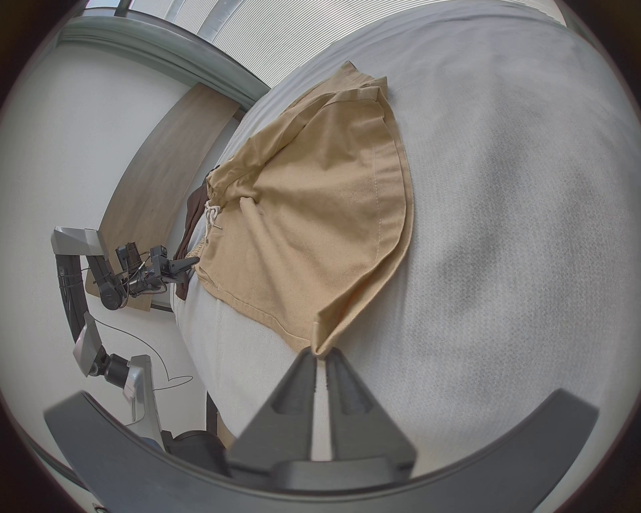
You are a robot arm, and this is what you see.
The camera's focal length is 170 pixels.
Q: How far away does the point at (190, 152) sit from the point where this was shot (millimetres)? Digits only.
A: 797
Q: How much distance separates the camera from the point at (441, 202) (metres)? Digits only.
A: 0.089
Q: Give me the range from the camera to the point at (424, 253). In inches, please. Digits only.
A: 3.5
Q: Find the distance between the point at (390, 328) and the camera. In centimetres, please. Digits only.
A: 9.0
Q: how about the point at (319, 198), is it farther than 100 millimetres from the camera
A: Yep
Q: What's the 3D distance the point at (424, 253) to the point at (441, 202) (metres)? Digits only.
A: 0.034
